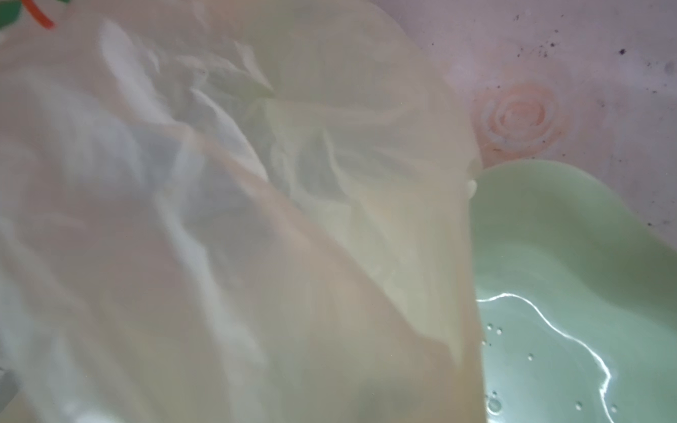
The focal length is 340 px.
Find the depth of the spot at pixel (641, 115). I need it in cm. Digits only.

13.8

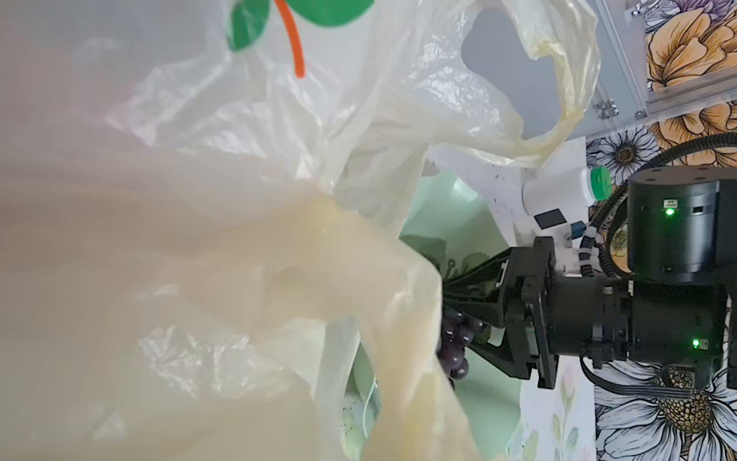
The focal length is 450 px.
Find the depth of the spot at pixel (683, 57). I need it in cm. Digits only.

73.3

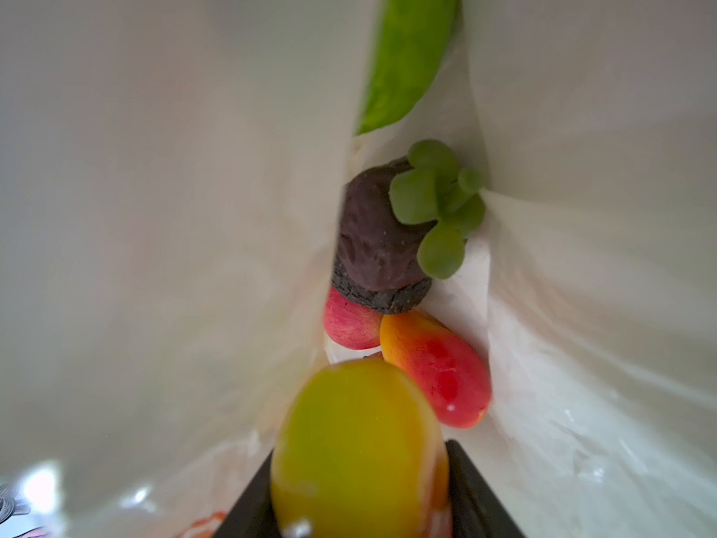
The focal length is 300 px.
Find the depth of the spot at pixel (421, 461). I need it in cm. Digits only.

6.9

